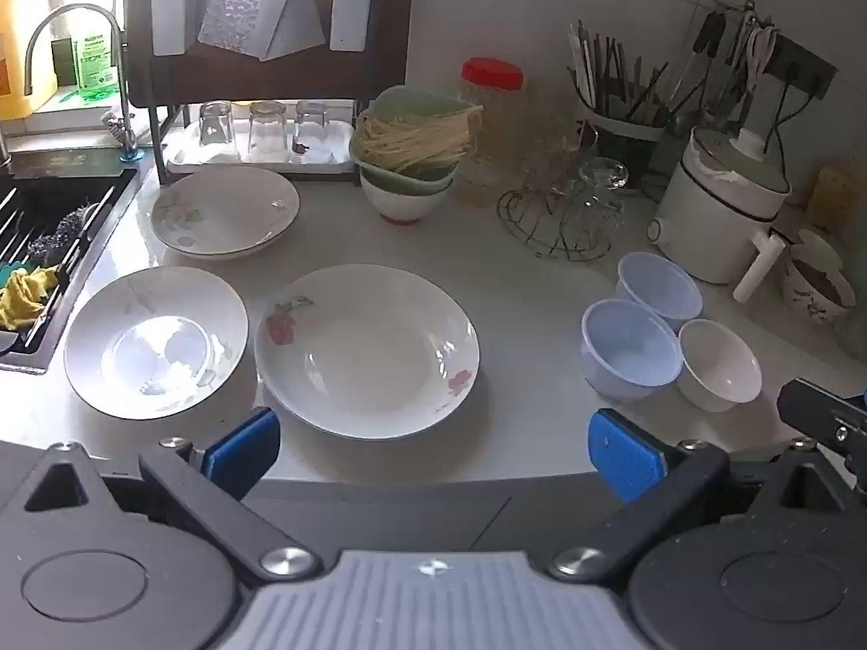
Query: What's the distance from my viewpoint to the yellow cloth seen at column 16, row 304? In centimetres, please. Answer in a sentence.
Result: In this image, the depth of the yellow cloth seen at column 16, row 304 is roughly 48.3 centimetres.
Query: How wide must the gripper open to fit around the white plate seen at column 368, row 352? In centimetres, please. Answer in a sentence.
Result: Measured across, the white plate seen at column 368, row 352 comes to 20.0 centimetres.
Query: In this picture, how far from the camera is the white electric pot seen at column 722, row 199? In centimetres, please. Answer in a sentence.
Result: The white electric pot seen at column 722, row 199 is at a depth of 57.6 centimetres.
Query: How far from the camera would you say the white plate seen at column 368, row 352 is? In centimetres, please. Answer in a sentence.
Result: From where the picture was taken, the white plate seen at column 368, row 352 is about 47.3 centimetres away.
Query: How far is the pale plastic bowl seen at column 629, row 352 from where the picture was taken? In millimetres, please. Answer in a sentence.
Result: The pale plastic bowl seen at column 629, row 352 lies at roughly 528 millimetres from the camera.
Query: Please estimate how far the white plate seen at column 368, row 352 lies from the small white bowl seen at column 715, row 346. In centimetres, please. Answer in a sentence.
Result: Measured point to point, the white plate seen at column 368, row 352 and the small white bowl seen at column 715, row 346 are 40.4 centimetres apart.
